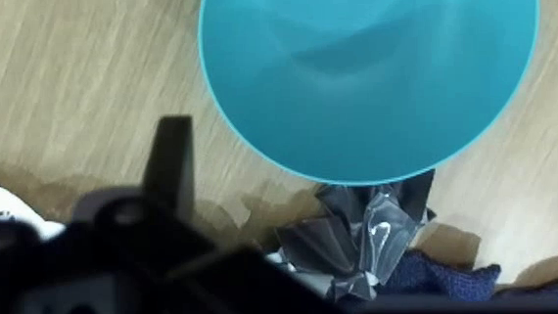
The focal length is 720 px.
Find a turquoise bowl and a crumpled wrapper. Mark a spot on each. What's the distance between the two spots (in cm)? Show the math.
Turquoise bowl: pixel (370, 20), depth ≈ 43.4 cm
Crumpled wrapper: pixel (361, 235), depth ≈ 45.3 cm
Offset across the image ≈ 13.5 cm
Depth offset = 45.3 - 43.4 = 1.9 cm
Straight-line distance = √(offset across the image² + depth offset²) = √(13.5² + 1.9²) = 13.6 cm
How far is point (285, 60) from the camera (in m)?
0.432
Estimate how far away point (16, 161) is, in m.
0.427
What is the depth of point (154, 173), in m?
0.131
